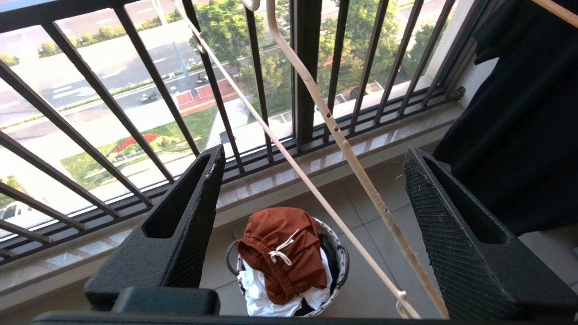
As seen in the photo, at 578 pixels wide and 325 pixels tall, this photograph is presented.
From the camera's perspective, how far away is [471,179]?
2.968ft

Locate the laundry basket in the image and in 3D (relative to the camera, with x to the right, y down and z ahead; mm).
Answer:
[341,266], at (178, 345, 1009)

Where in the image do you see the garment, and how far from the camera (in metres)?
(280, 252), 0.919 metres

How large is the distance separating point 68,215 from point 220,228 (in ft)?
1.968

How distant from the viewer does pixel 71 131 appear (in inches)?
29.28

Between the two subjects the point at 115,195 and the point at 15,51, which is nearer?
the point at 15,51

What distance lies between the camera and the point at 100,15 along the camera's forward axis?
1.850 ft

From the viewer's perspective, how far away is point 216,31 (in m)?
0.694

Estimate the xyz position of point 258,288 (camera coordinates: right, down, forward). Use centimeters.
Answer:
(-10.0, 39.3, 94.6)

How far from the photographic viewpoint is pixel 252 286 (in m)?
0.954

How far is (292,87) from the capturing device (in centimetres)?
99.5

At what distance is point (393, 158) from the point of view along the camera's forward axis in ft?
5.089

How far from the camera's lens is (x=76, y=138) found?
2.513 ft

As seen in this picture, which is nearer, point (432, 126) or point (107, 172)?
point (107, 172)

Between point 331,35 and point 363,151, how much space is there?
23.27 inches

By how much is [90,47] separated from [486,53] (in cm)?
88.3

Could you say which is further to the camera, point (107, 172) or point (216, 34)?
point (107, 172)

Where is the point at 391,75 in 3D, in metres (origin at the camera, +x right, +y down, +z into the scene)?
(0.383, -0.341, 1.105)

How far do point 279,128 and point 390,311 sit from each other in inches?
35.64

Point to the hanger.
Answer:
(356, 167)
